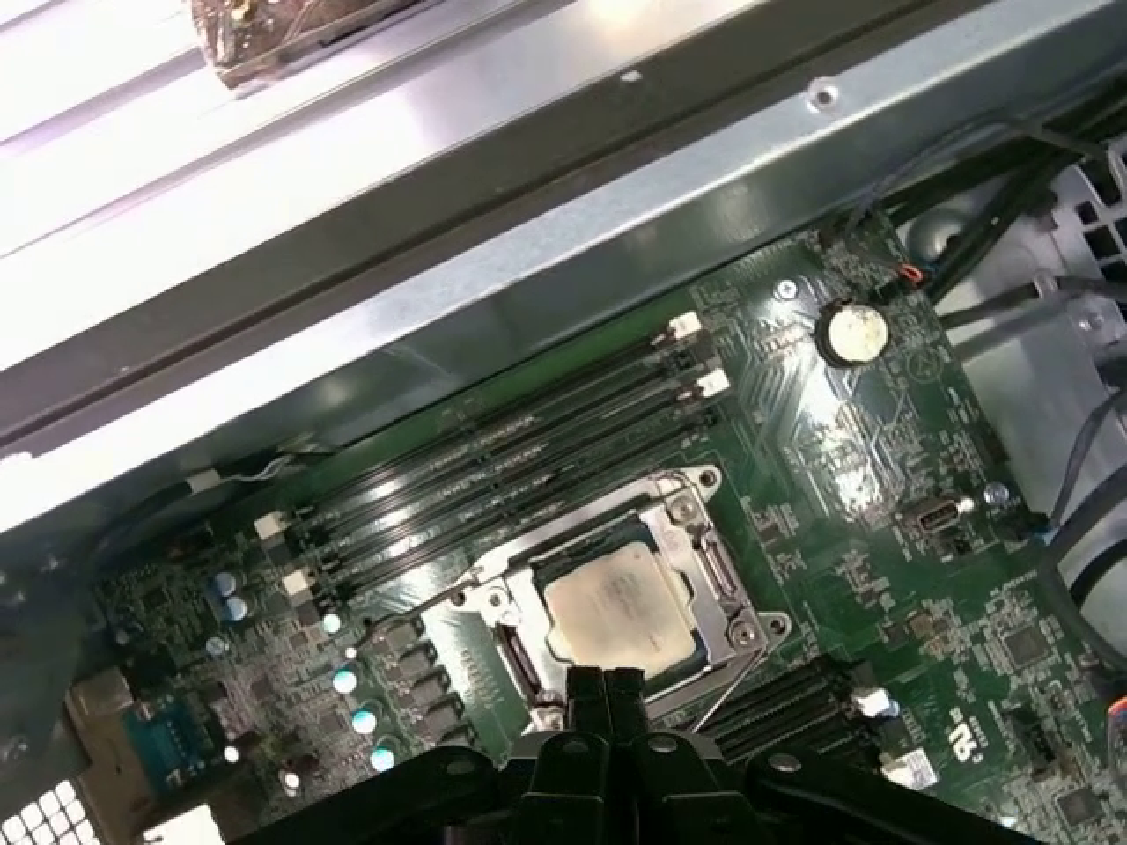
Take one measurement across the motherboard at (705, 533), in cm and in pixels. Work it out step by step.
Real span ~ 29.1 cm
Edges: (180, 532), (1033, 534)
Span in pixels = sqrt((1033 - 180)**2 + (534 - 532)**2) = 853 px
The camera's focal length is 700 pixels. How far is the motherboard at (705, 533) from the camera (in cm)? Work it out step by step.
Distance = focal length * real span / span in pixels = 700 * 29.1 / 853 = 23.9 cm
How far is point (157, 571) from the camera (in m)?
0.24
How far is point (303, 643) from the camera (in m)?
0.24
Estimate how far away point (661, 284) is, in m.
0.23
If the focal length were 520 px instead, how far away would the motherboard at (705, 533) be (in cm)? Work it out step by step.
Distance = focal length * real span / span in pixels = 520 * 29.1 / 853 = 17.7 cm
